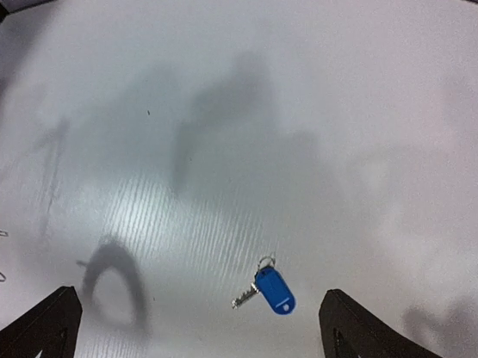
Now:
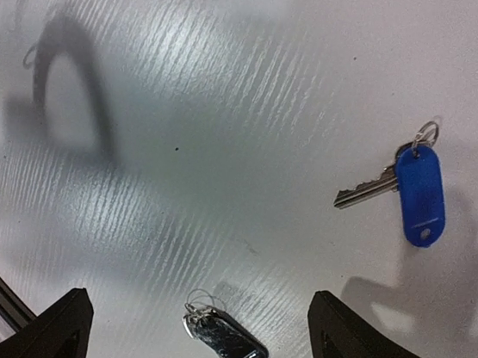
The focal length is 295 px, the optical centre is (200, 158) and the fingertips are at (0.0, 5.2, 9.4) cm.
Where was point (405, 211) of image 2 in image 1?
[269, 300]
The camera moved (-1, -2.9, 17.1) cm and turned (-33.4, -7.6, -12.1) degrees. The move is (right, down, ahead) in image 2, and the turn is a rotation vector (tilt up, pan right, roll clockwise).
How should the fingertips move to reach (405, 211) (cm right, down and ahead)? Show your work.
Match in image 1: (269, 300)
Lens distortion: too large to triangulate
Depth: about 10.5 cm
Right of the camera: about 8.8 cm
Down from the camera: about 2.3 cm
Offset = (right, down, depth) - fingertips = (8.8, 2.3, 10.5) - (0.0, 5.2, 9.4) = (8.8, -2.9, 1.1) cm
Would closing now pinch that exact spot? no
